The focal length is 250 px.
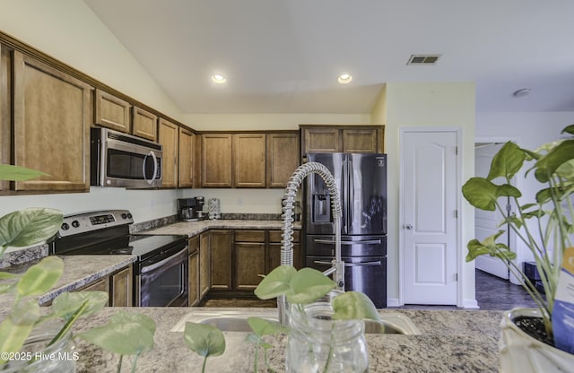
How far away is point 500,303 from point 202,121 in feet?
16.0

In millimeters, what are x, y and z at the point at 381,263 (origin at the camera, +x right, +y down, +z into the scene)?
(1100, 892, 2959)

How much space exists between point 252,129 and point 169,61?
1445 mm

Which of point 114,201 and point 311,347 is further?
point 114,201

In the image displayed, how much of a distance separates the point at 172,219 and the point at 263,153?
63.8 inches

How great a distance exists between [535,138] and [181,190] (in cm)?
549

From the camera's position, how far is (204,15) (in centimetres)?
246

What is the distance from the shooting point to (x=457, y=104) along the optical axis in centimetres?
315

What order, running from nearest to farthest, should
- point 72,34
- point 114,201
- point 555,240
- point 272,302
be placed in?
point 555,240, point 72,34, point 114,201, point 272,302

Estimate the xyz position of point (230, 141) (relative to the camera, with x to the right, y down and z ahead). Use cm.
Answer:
(-84, -66, 373)

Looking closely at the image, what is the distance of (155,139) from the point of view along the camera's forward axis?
108 inches

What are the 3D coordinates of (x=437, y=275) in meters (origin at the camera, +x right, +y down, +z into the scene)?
(1.84, 1.10, 3.12)

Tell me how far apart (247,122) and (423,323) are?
12.0ft

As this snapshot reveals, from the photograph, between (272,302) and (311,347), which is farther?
(272,302)

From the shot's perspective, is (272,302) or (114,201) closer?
(114,201)

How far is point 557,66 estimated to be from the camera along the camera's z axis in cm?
285

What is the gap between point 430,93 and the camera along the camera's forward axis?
317cm

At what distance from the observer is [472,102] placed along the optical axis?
314 centimetres

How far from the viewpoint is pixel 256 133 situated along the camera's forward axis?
3.71 metres

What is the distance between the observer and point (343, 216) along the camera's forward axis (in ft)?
9.64

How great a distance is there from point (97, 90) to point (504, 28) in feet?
12.0

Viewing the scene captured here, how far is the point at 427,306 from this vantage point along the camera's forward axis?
3105 millimetres

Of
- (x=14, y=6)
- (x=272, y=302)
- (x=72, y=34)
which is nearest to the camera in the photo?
(x=14, y=6)
